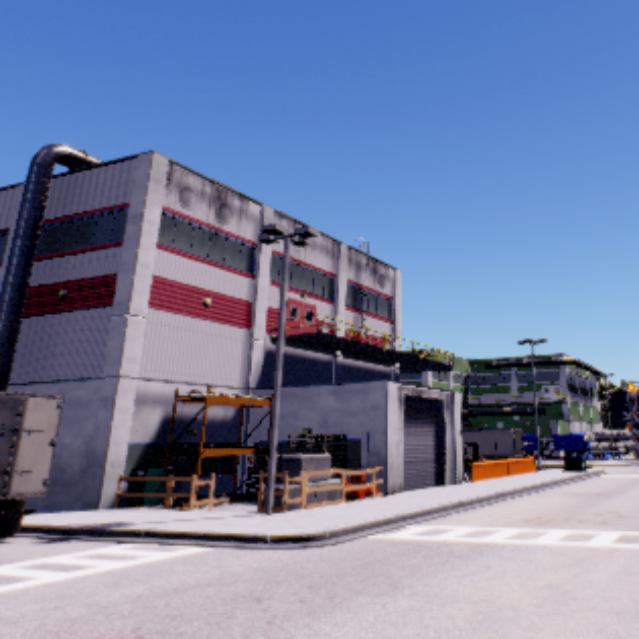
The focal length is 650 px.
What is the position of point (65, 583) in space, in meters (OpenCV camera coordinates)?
(-4.59, 4.80, 14.81)

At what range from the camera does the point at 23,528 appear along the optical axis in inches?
926

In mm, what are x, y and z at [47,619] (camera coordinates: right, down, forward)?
(-3861, 4304, 11779)

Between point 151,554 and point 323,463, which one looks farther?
point 323,463

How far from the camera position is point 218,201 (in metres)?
34.6

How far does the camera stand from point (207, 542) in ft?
63.1

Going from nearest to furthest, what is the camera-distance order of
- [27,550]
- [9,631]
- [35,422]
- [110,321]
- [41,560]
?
[9,631]
[41,560]
[27,550]
[35,422]
[110,321]

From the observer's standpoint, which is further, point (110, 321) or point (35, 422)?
point (110, 321)

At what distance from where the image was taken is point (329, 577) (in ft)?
45.6

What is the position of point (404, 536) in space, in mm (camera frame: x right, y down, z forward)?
(2566, 5790, 19202)

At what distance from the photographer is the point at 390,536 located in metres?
19.3

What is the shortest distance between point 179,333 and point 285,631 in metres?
23.2

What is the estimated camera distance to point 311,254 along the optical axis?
41.3 metres

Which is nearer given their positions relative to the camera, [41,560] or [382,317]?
[41,560]

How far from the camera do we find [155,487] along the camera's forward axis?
29.2 m

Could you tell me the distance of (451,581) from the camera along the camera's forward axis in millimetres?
12830

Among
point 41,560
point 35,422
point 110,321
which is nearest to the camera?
point 41,560

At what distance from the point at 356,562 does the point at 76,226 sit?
78.1 ft

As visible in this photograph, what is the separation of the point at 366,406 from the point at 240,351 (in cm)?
761

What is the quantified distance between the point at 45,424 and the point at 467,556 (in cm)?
1340

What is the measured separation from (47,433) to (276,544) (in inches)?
329

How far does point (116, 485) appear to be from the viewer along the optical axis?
95.3 ft

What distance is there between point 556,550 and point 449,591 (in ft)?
16.0
